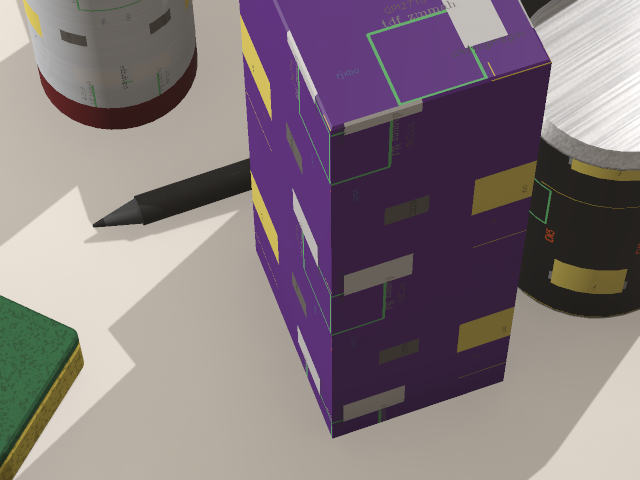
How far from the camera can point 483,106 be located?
1.935 feet

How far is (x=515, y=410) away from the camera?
75.0 centimetres

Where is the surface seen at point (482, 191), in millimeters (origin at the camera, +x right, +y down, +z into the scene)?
(49, -15, 631)

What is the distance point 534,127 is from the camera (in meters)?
0.61

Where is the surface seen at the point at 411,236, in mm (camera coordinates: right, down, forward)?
(28, -1, 639)

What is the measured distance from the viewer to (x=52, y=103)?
81.7 cm

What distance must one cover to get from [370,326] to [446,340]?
4.0 cm

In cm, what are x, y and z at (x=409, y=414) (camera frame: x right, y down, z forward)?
(3.2, 6.2, 74.9)

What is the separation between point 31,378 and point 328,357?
0.357 feet

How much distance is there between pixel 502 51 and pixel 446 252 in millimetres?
92

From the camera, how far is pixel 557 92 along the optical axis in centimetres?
68.5

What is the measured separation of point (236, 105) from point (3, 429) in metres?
0.17

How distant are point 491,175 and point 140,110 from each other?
0.22 m

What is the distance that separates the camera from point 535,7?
2.378ft

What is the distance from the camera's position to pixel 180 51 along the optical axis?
2.598ft

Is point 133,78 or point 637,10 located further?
point 133,78

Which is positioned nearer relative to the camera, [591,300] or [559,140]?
[559,140]

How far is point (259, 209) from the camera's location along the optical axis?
74.2cm

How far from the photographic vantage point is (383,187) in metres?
0.61

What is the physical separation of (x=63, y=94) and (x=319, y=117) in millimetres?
241
